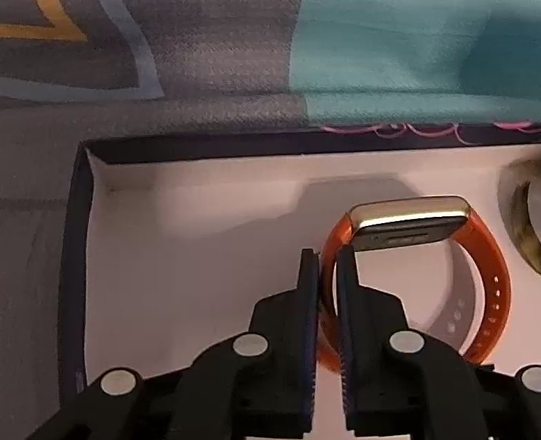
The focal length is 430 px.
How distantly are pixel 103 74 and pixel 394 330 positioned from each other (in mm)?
176

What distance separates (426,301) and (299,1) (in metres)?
0.133

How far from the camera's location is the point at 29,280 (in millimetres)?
133

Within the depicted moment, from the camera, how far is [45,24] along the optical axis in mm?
162

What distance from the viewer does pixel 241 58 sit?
0.195 metres

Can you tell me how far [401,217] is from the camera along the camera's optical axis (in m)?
0.127

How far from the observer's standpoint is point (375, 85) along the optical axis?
0.208 meters

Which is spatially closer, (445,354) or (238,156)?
(445,354)

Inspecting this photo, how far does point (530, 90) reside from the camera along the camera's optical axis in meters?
0.220

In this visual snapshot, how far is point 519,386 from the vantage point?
0.208ft

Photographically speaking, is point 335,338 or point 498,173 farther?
point 498,173

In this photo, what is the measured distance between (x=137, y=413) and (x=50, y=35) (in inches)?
6.81

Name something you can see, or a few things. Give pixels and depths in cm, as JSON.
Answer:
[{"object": "orange-strapped gold-cased watch", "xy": [421, 259], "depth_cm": 14.9}, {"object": "white-lined dark-rimmed box", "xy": [78, 259], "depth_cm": 11.8}]

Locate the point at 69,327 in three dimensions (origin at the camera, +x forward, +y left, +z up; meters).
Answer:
(0.107, 0.056, -0.031)

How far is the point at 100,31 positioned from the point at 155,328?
0.132m

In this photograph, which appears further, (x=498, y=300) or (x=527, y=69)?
(x=527, y=69)

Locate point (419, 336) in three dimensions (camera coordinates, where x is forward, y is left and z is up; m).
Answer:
(0.083, -0.030, -0.025)

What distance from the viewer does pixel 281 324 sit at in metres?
0.094
